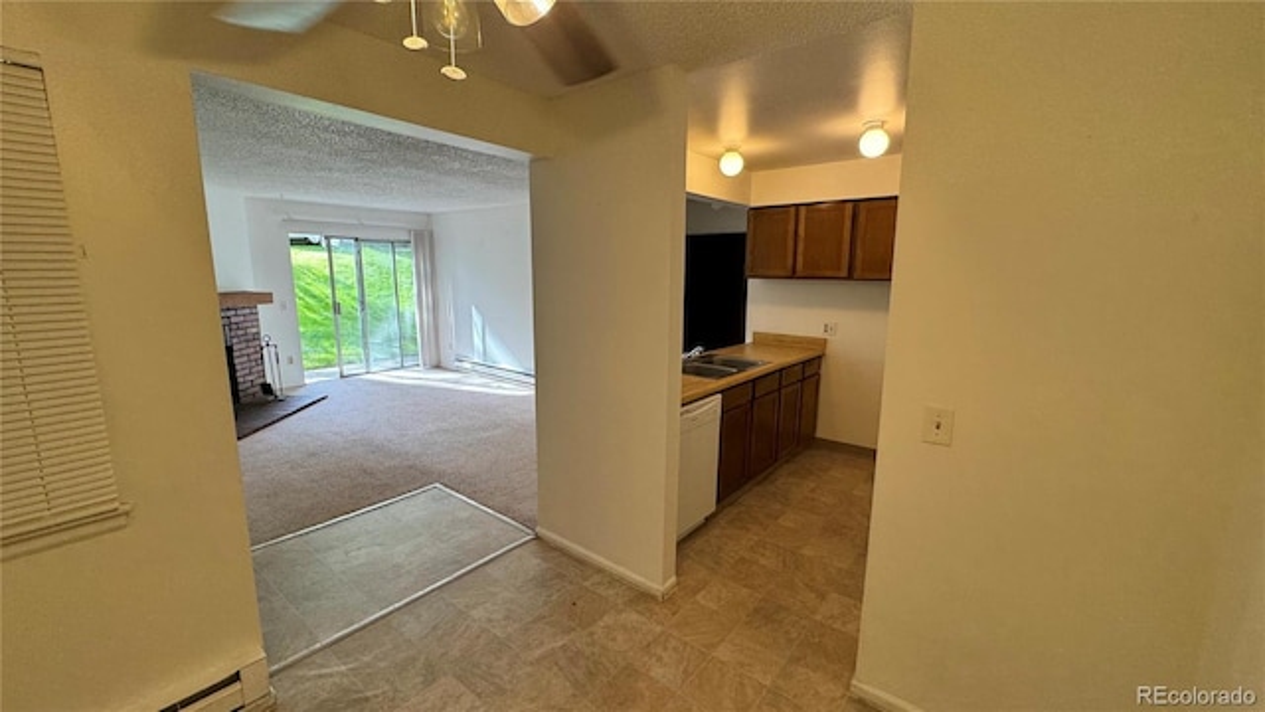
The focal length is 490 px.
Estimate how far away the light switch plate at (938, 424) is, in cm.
155.5
